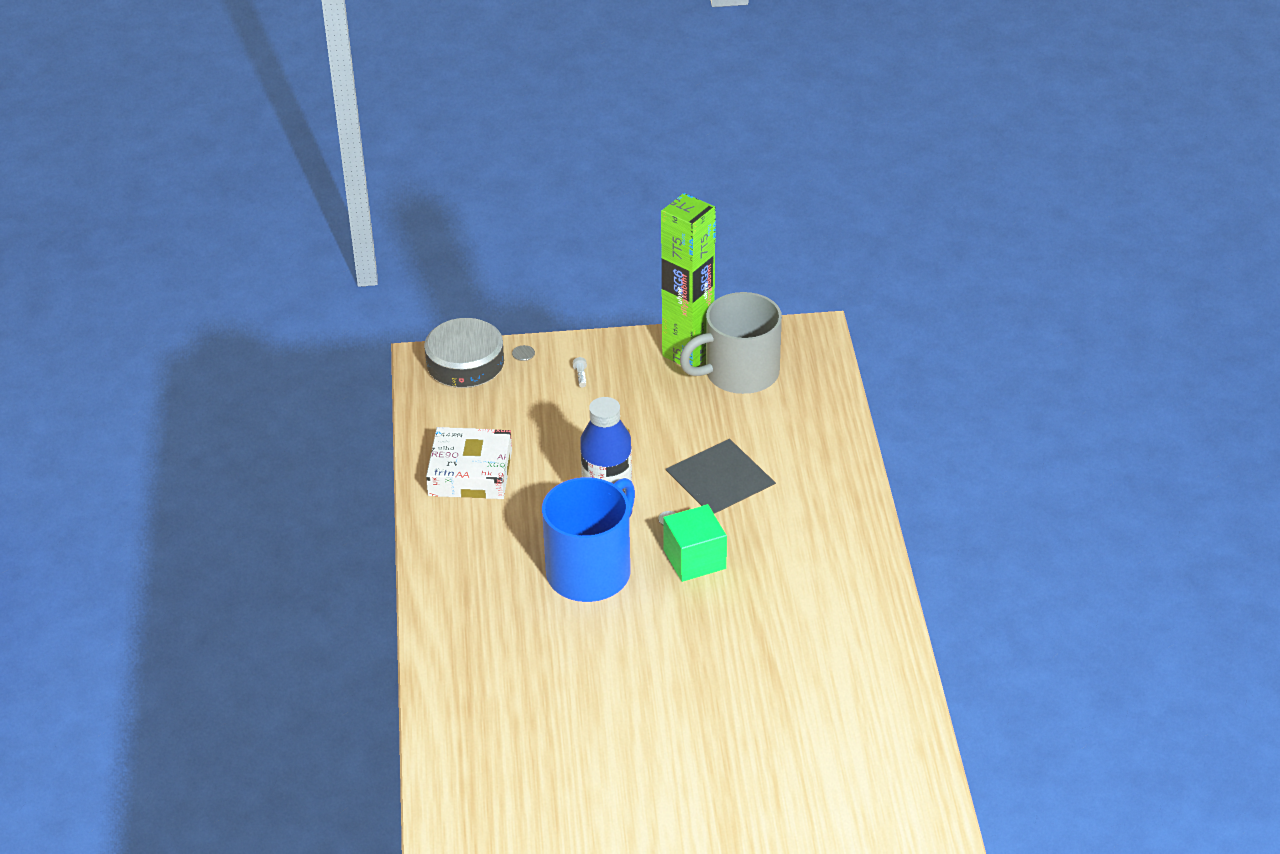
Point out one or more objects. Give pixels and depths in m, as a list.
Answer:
- box (686, 274): 2.324 m

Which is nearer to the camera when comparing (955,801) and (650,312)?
(955,801)

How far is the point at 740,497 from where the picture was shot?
2256 mm

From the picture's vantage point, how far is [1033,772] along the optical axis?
3.103 m

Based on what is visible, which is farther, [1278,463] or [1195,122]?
[1195,122]

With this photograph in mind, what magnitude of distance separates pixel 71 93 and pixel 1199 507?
2.354 m

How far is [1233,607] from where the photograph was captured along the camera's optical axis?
3.332 metres

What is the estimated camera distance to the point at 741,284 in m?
3.928

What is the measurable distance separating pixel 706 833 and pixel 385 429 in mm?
1812

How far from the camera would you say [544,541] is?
2.144 m

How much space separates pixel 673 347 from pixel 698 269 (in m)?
0.116

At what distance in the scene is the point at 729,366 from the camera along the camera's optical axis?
7.732 feet

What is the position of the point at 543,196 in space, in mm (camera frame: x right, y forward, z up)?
(-180, 4132, 431)

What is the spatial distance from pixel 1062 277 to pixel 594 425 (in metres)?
1.959

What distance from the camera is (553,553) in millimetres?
2129

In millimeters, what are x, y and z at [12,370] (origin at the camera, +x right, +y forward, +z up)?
(-1072, 3781, 97)

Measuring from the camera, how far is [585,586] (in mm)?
2139

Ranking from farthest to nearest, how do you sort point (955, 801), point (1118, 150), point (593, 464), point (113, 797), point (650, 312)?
point (1118, 150) > point (650, 312) > point (113, 797) > point (593, 464) > point (955, 801)
